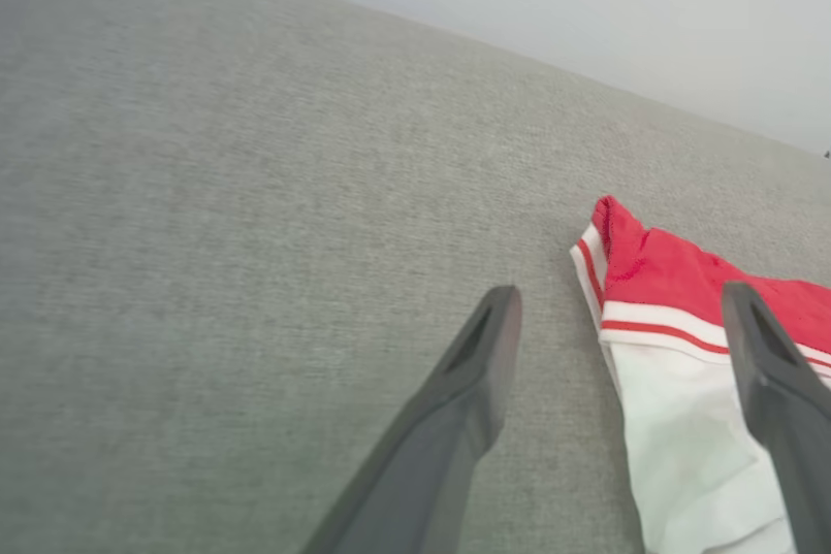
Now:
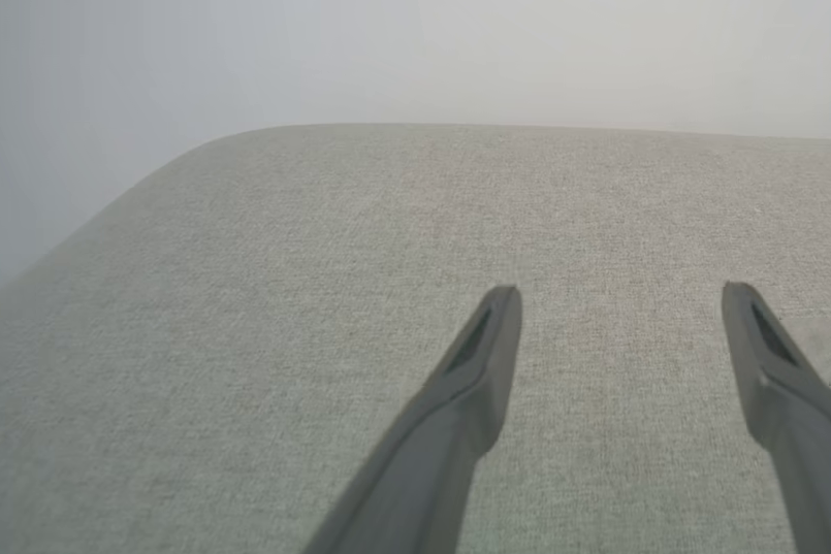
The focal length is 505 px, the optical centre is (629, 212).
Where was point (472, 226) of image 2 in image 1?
[245, 196]
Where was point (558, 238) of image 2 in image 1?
[386, 244]
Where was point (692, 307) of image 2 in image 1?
[563, 396]
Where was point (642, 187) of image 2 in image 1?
[523, 170]
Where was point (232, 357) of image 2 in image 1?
out of view
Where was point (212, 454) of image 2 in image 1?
out of view
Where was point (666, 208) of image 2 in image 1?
[550, 214]
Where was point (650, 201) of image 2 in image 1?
[531, 198]
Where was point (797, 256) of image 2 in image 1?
hidden
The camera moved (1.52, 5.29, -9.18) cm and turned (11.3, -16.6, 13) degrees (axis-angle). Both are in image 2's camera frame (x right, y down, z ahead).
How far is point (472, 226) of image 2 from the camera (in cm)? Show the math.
Match in image 1: (245, 196)
Lens distortion: small
Corrected for the turn = (245, 196) rotated by (-11.3, 16.6, -13) degrees = (447, 352)
Shift in y = 352 - 226 = 126 px
Pixels from centre = 352 - 212 = 140 px
Depth = (focal length * move down - pixels from centre * move ahead) / shift = (505 * 5.29 - 140 * (-9.18)) / 126 = (2671.45 - (-1285.2)) / 126 = 3956.65 / 126 = 31.4 cm
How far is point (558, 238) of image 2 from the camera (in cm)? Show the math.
Match in image 1: (386, 244)
Lens distortion: small
Corrected for the turn = (386, 244) rotated by (-11.3, 16.6, -13) degrees = (565, 375)
Shift in y = 375 - 238 = 137 px
Pixels from centre = 375 - 212 = 163 px
Depth = (focal length * move down - pixels from centre * move ahead) / shift = (505 * 5.29 - 163 * (-9.18)) / 137 = (2671.45 - (-1496.34)) / 137 = 4167.79 / 137 = 30.4 cm
